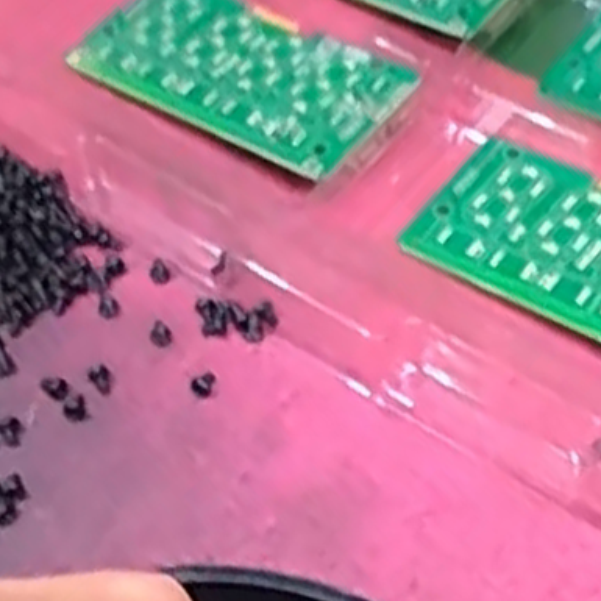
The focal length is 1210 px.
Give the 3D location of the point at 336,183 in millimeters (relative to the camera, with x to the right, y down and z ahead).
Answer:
(9, -31, 315)

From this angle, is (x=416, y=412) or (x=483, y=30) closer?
(x=416, y=412)

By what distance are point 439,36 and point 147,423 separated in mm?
143

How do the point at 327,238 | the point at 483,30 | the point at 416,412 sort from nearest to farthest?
the point at 416,412, the point at 327,238, the point at 483,30

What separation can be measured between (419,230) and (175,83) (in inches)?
3.35

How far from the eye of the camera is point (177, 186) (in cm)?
32.1

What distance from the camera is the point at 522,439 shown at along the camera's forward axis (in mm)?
274

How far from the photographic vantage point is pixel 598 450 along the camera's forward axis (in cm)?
27.1

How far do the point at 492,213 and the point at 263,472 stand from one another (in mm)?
91

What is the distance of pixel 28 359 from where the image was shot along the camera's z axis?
0.973ft

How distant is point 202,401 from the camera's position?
28.6 cm

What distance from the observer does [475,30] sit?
0.34 metres

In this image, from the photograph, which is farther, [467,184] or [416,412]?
[467,184]

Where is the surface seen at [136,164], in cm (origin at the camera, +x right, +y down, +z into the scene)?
(-4.4, -3.6, 32.4)

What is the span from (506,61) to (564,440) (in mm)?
121

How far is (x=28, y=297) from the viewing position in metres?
0.30

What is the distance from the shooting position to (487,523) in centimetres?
26.3

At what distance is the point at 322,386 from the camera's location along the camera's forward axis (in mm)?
286

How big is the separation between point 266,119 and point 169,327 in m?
0.07

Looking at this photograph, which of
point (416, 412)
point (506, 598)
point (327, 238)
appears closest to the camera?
point (506, 598)

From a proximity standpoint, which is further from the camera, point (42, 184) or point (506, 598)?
point (42, 184)

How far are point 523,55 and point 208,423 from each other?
145mm

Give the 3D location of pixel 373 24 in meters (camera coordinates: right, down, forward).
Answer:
(0.021, -0.081, 0.351)
